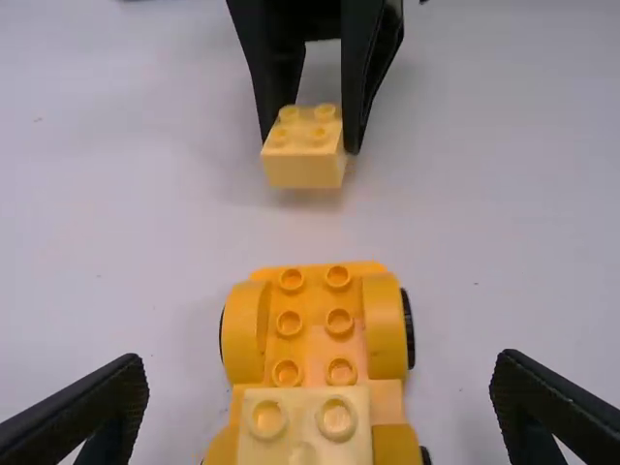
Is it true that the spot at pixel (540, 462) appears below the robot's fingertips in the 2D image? yes
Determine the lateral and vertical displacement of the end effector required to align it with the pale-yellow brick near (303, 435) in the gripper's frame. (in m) left by 0.004, down by 0.010
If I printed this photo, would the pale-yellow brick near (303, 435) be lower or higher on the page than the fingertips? lower
